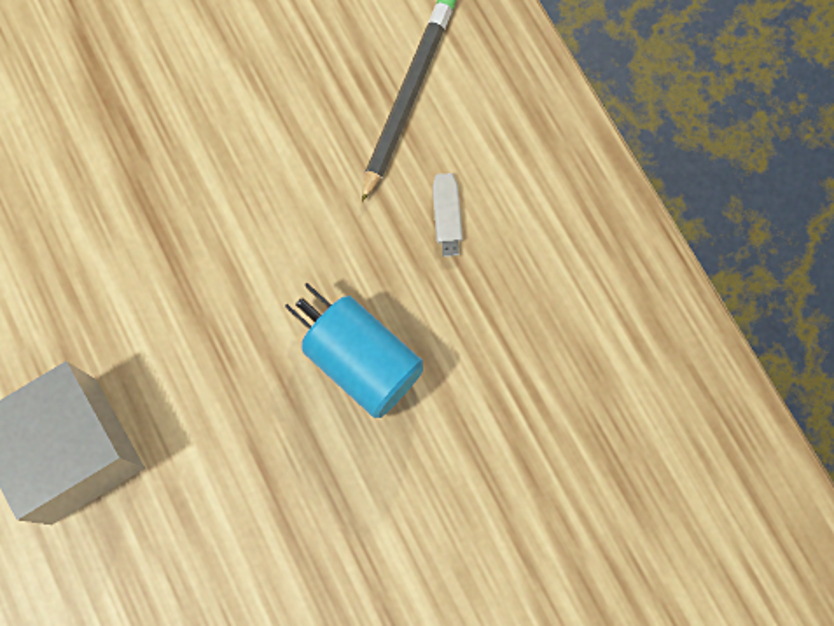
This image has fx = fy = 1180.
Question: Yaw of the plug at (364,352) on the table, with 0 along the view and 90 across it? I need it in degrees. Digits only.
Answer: 48

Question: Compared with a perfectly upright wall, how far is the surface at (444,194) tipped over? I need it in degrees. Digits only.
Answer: 89

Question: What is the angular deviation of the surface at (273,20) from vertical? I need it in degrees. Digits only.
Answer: 90

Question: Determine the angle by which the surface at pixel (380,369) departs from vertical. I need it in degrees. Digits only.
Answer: 89

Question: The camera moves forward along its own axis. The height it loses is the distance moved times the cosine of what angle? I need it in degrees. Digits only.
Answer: 12

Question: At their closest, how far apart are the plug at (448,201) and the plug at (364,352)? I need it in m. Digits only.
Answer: 0.046

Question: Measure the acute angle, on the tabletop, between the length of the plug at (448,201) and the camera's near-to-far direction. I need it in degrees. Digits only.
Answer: 4

